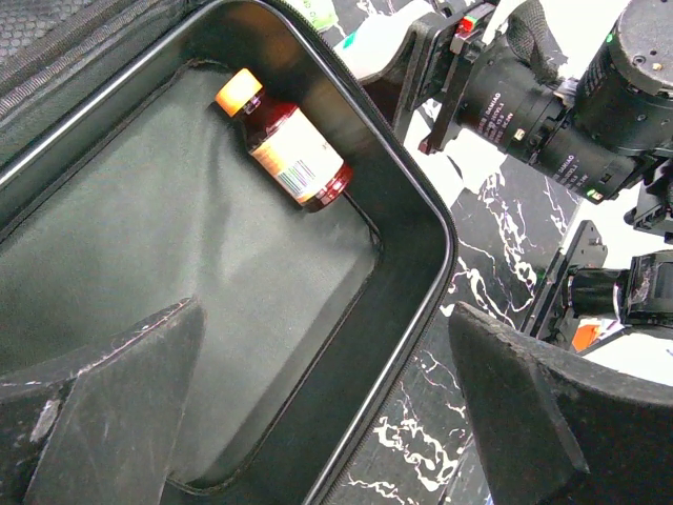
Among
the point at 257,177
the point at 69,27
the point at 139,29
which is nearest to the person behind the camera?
the point at 69,27

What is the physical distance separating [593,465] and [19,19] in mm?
223

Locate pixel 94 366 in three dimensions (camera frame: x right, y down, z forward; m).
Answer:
(-0.048, 0.023, 0.084)

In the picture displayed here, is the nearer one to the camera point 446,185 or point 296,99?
point 296,99

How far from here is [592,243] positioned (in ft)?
1.798

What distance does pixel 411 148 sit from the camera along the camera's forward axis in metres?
0.380

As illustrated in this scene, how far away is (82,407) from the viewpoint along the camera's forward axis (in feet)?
0.254

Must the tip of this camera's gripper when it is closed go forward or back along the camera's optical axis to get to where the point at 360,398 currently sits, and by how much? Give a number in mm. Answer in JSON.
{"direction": "forward", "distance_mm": 110}

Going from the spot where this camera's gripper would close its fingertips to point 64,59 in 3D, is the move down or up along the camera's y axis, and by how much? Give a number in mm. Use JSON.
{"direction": "up", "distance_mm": 96}

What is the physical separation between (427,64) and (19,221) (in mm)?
241

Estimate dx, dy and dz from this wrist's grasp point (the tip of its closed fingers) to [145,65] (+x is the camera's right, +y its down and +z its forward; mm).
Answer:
(-84, -108, 44)

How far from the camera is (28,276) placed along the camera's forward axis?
22.6 cm

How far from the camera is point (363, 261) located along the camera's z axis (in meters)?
0.345

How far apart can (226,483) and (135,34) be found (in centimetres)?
27.4

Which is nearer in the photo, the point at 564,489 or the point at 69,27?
the point at 564,489

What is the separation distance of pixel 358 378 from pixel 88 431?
0.211 meters

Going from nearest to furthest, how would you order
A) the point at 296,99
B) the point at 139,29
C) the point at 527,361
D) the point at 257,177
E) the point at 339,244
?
the point at 527,361 < the point at 139,29 < the point at 296,99 < the point at 257,177 < the point at 339,244

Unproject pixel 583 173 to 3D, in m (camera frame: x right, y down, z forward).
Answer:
(0.152, -0.049, 0.244)

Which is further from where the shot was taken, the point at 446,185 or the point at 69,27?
the point at 446,185

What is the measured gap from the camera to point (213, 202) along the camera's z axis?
0.282 meters

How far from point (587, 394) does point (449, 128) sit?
23.8cm

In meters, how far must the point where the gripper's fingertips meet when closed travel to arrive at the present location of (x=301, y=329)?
0.171

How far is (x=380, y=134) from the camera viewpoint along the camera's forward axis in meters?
0.262

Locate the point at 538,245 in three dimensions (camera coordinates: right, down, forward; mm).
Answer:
(253, -12, 494)

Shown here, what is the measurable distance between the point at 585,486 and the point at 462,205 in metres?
0.375

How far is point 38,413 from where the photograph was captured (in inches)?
2.60

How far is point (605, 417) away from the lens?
0.208ft
